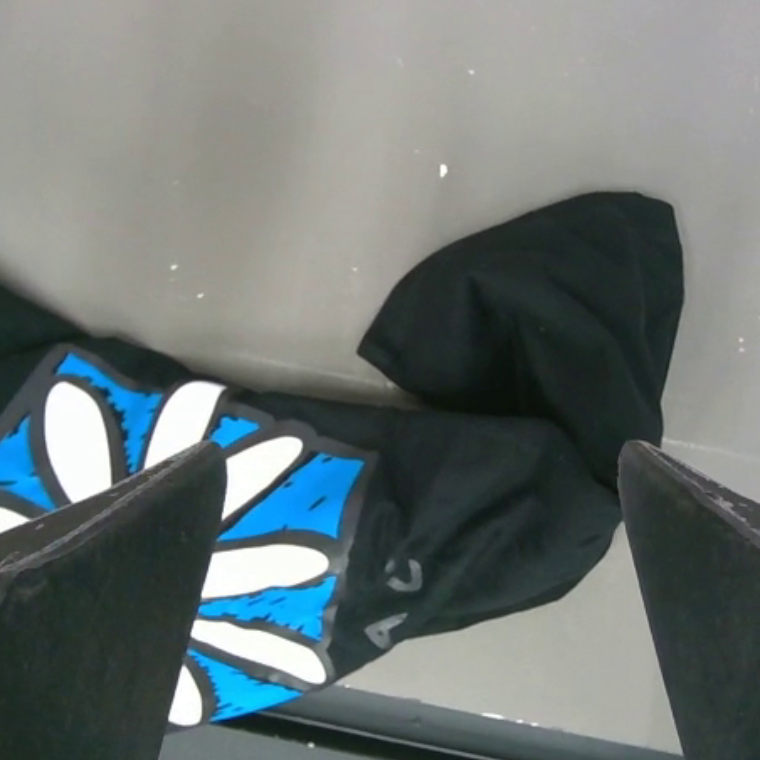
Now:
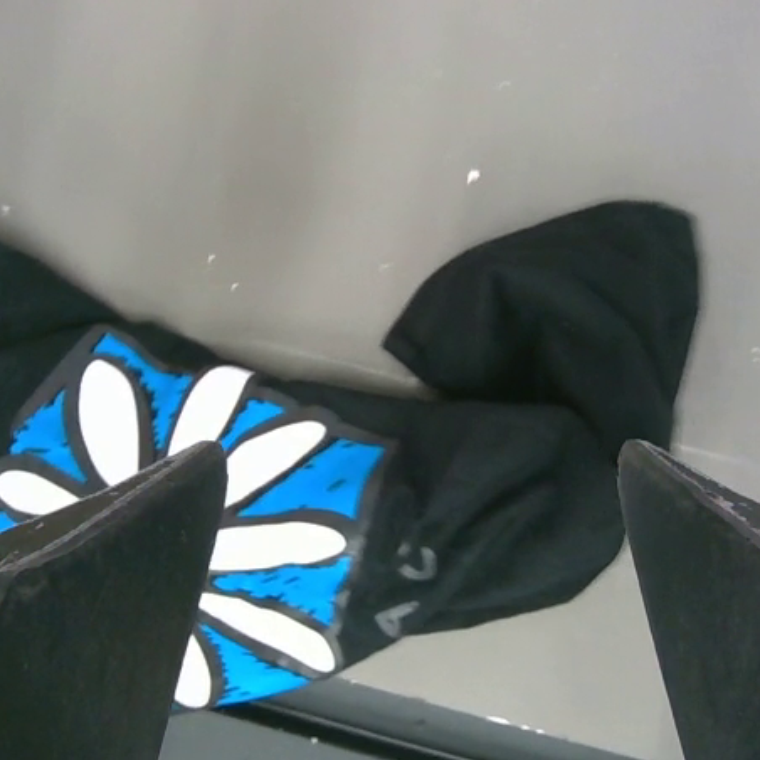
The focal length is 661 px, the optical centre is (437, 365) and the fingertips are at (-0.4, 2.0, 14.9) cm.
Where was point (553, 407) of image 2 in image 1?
[533, 419]
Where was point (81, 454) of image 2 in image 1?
[51, 484]
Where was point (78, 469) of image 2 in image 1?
[48, 500]
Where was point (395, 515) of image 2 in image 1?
[380, 533]
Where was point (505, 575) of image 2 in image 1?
[493, 585]
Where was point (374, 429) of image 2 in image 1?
[352, 442]
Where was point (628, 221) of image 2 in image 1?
[605, 214]
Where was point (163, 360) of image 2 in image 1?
[131, 378]
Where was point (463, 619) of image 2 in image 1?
[454, 622]
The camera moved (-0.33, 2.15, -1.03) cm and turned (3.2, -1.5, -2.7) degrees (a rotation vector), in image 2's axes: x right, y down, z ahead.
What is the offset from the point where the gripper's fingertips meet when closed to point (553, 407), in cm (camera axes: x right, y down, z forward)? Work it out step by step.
In image 1: (533, 419)
Lens distortion: small
With the camera's turn undone = (533, 419) rotated by (-3.2, 1.5, 2.7) degrees = (548, 462)
Parallax in y = 462 - 407 = 55 px
Pixels from centre = 462 - 365 = 97 px
Depth = (focal length * move down - pixels from centre * move ahead) / parallax = (661 * 2.15 - 97 * (-1.03)) / 55 = (1421.15 - (-99.91)) / 55 = 1521.06 / 55 = 27.7 cm
Right of the camera = (x - centre x) * depth / focal length = (553 - 437) * 27.7 / 661 = 4.9 cm
Down from the camera = (y - centre y) * depth / focal length = (407 - 365) * 27.7 / 661 = 1.8 cm
From the fingertips = (right, down, depth) - fingertips = (4.9, 1.8, 27.7) - (-0.4, 2.0, 14.9) = (5.3, -0.2, 12.8) cm
Between the fingers? no
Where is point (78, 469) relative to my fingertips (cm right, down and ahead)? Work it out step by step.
In image 1: (48, 500)
Lens distortion: small
With the camera's turn undone = (48, 500) rotated by (-3.2, 1.5, 2.7) degrees = (60, 518)
Parallax in y = 518 - 469 = 49 px
Pixels from centre = 518 - 365 = 153 px
Depth = (focal length * move down - pixels from centre * move ahead) / parallax = (661 * 2.15 - 153 * (-1.03)) / 49 = (1421.15 - (-157.59)) / 49 = 1578.74 / 49 = 32.2 cm
Right of the camera: about -17.7 cm
Down from the camera: about 5.1 cm
From the fingertips = (right, down, depth) - fingertips = (-17.7, 5.1, 32.2) - (-0.4, 2.0, 14.9) = (-17.3, 3.1, 17.3) cm
Between the fingers? no
